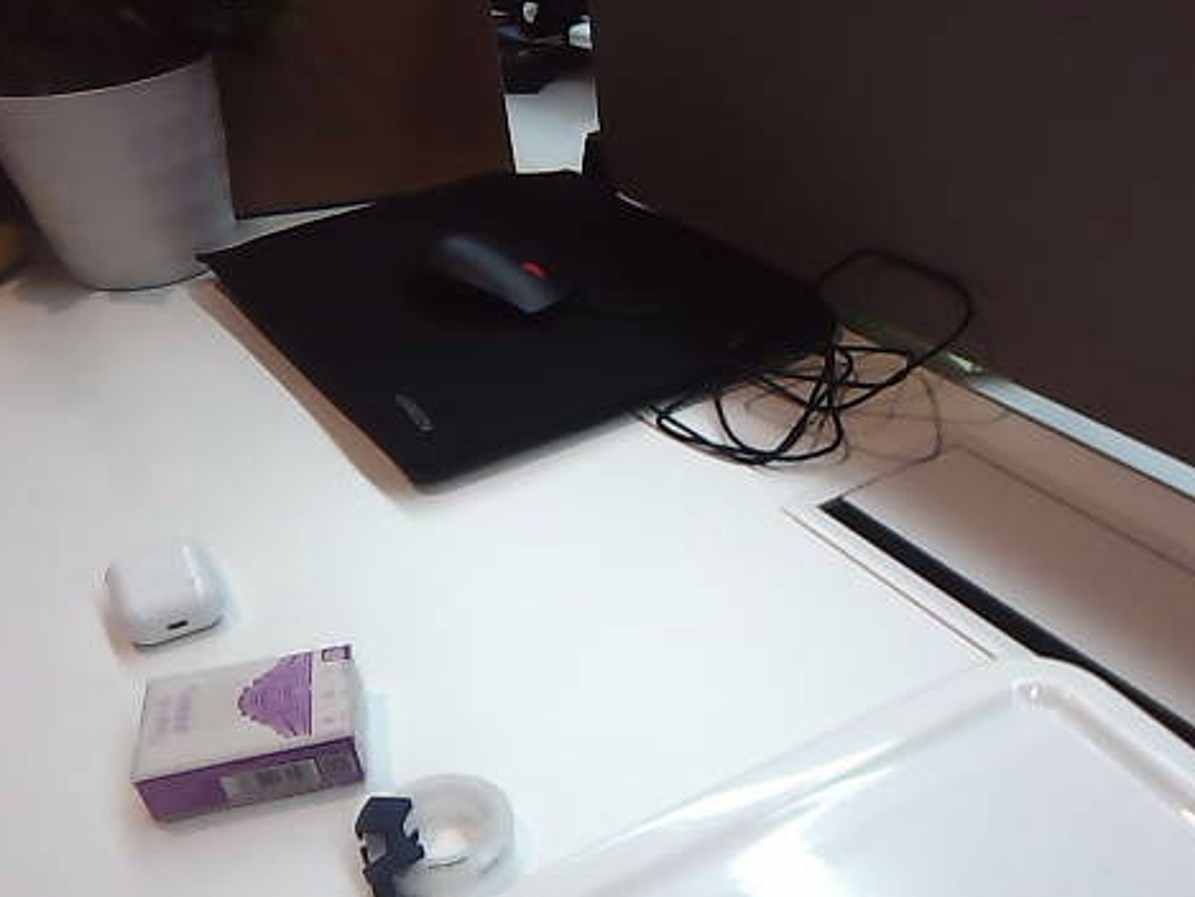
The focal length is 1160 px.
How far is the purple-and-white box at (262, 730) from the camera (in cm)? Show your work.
True span: about 8.2 cm
Endpoints: (136, 754), (359, 713)
Apparent span = sqrt((359 - 136)^2 + (754 - 713)^2) = 227 px
Distance = focal length * true span / apparent span = 1160 * 8.2 / 227 = 41.9 cm
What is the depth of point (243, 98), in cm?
93.5
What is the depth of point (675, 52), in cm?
75.5
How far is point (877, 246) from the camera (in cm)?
65.7
